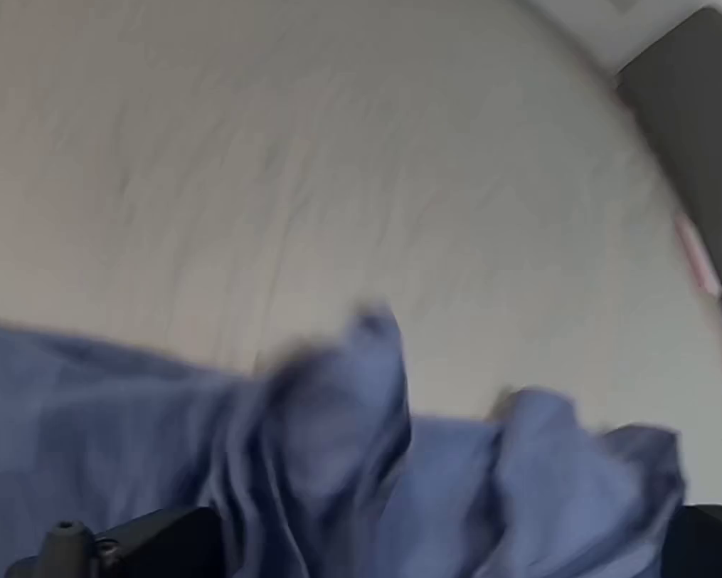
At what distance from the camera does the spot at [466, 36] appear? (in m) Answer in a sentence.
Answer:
In this image, the depth of the spot at [466, 36] is roughly 0.524 meters.
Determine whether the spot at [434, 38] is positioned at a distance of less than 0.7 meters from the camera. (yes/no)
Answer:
yes
